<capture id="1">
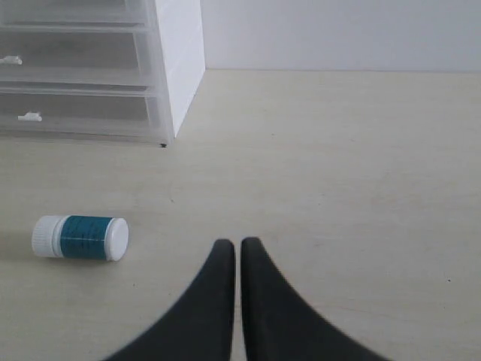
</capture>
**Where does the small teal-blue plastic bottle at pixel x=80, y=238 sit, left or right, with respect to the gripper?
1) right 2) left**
2)

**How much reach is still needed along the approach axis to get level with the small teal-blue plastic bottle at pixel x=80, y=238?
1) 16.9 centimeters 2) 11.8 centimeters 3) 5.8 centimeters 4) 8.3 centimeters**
1)

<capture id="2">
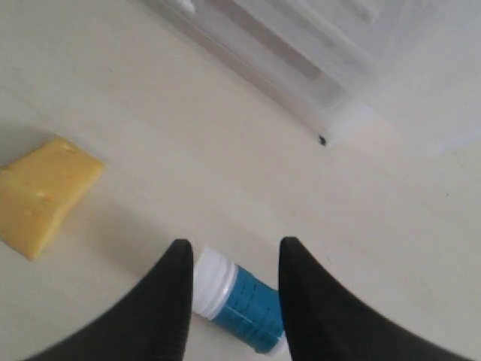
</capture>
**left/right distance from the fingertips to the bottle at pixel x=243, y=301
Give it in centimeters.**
right 0.4 centimeters

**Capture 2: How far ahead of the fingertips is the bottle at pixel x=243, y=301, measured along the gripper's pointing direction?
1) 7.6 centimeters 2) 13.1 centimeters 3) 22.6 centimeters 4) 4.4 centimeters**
1)

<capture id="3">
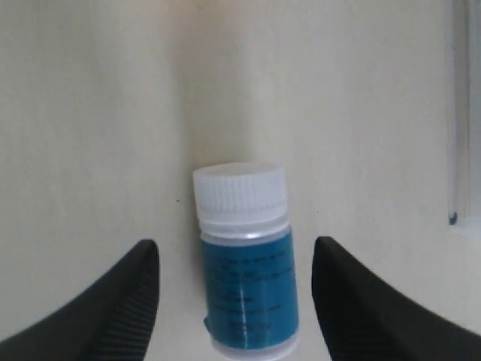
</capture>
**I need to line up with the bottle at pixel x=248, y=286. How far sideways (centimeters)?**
right 0.4 centimeters

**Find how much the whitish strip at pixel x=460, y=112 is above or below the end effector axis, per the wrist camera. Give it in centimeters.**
up 1.8 centimeters

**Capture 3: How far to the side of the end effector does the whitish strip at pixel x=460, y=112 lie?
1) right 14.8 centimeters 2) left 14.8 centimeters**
1)

